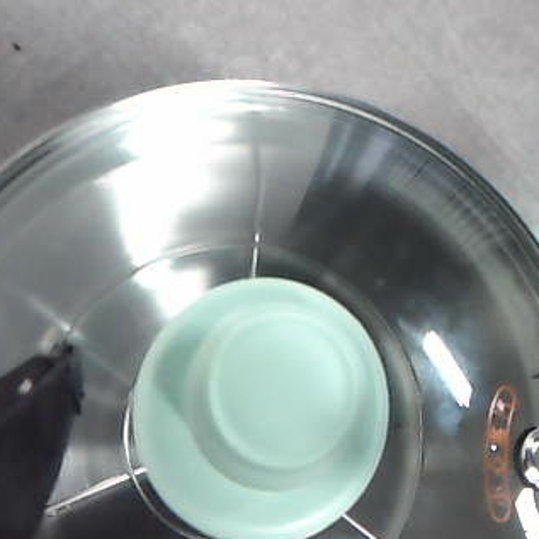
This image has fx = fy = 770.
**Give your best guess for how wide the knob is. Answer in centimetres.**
4.8 centimetres

